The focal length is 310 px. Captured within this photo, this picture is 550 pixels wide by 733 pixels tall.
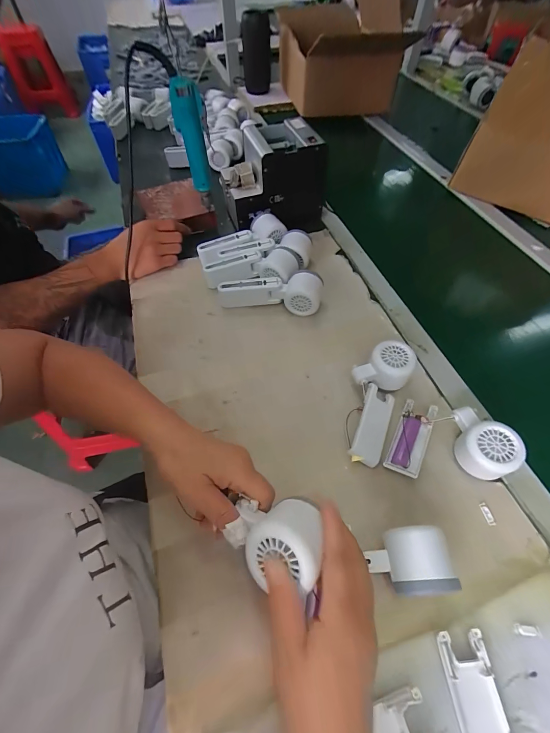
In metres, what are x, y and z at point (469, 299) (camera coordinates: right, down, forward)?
(0.530, -0.182, 0.858)

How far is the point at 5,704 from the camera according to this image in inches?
5.88

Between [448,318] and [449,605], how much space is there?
791 mm

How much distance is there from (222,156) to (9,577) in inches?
32.67

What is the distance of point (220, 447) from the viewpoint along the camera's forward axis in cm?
28.6

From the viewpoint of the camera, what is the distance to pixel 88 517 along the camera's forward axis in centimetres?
24.4

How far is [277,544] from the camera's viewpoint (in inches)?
8.99

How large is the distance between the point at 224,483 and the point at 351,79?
102.2 cm

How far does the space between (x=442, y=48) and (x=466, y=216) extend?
989 millimetres

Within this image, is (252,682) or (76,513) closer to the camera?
(76,513)

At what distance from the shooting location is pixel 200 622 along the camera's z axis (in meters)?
0.303

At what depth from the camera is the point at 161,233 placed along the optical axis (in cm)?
56.3

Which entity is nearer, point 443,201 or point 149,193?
point 149,193

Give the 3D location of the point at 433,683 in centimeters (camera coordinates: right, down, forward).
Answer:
(13.8, 27.7, 27.4)

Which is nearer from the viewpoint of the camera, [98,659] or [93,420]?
[98,659]

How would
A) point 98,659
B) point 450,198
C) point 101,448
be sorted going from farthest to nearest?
1. point 101,448
2. point 450,198
3. point 98,659

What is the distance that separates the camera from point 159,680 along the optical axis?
305 millimetres

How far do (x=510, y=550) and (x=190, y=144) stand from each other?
2.436 feet

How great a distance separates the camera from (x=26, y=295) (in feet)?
1.571

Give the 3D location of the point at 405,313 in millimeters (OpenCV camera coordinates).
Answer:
(212, -86, 511)

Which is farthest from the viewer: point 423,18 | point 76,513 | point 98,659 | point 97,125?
point 97,125

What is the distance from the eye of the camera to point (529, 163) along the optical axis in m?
0.610

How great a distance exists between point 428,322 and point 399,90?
2.881 feet
